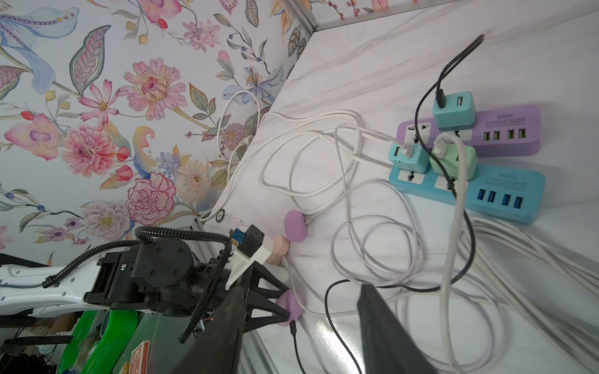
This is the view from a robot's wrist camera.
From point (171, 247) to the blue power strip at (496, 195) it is 38.4 cm.
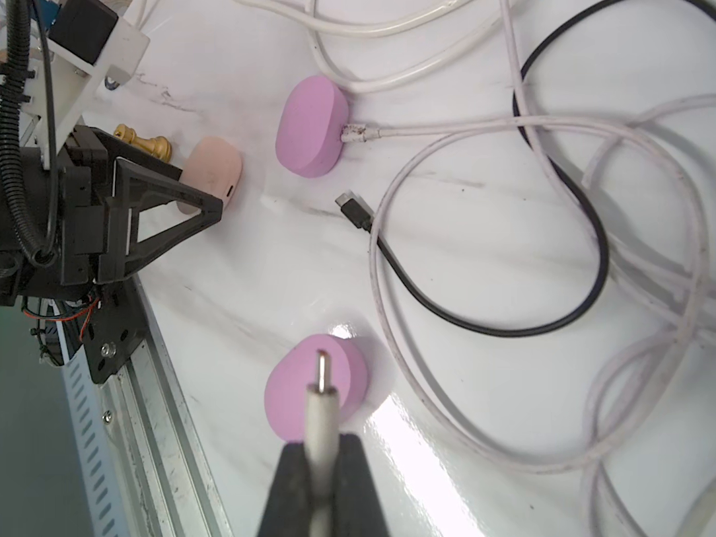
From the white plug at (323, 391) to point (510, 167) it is 17.6 cm.
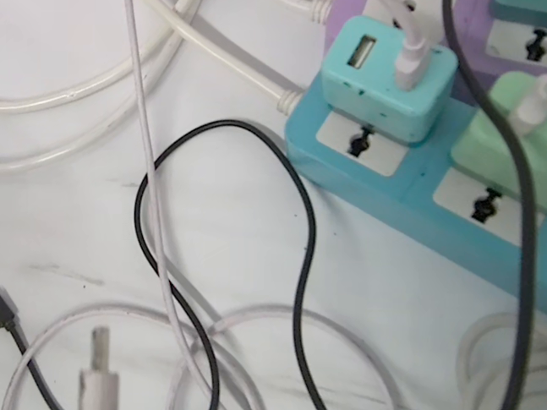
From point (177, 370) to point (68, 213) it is 9.7 cm.
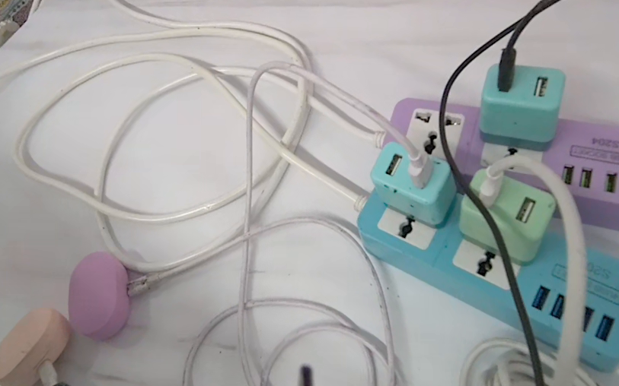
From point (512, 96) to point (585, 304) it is 11.0 cm.
